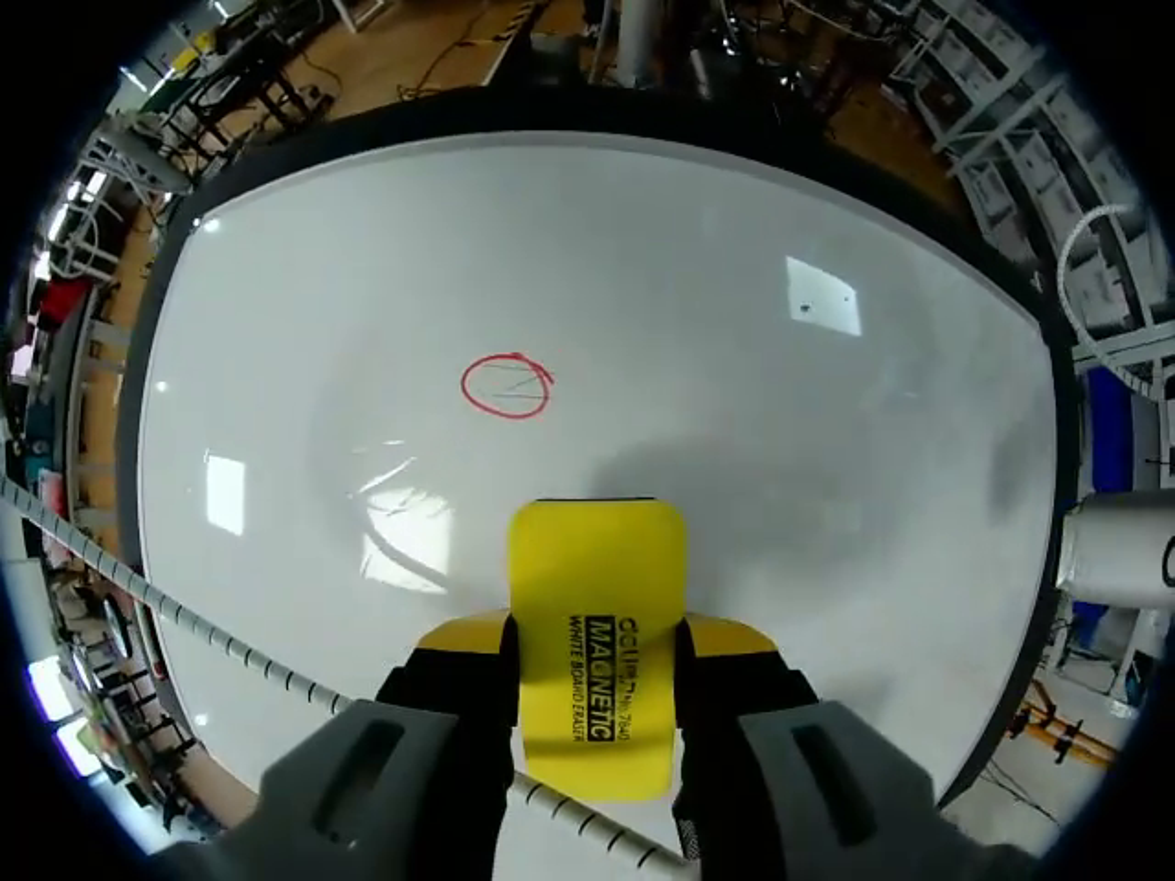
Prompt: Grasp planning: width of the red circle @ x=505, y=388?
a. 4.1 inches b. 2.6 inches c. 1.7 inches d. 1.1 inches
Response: d. 1.1 inches

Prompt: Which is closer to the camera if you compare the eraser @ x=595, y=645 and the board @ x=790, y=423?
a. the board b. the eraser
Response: b. the eraser

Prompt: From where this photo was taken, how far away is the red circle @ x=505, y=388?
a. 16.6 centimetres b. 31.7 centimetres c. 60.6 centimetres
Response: a. 16.6 centimetres

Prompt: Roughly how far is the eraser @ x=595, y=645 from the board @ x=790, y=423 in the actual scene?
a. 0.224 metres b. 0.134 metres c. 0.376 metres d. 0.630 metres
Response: b. 0.134 metres

